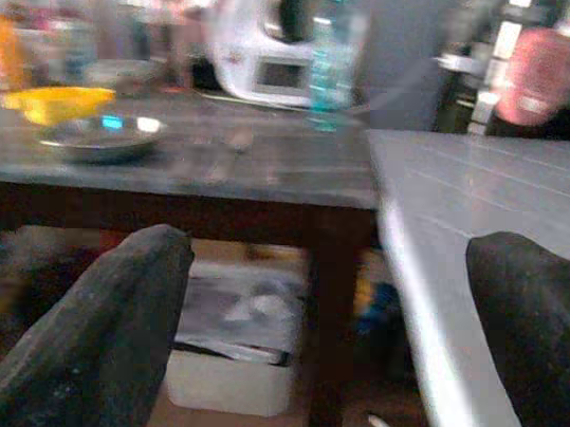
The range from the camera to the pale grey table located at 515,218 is 0.449m.
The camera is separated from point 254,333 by 0.918m.
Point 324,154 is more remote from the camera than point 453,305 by 0.310m.
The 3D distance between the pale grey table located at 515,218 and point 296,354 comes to 0.619m.
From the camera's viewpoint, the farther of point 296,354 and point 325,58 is point 296,354.
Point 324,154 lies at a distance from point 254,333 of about 0.472m.
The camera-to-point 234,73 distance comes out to 0.873m.
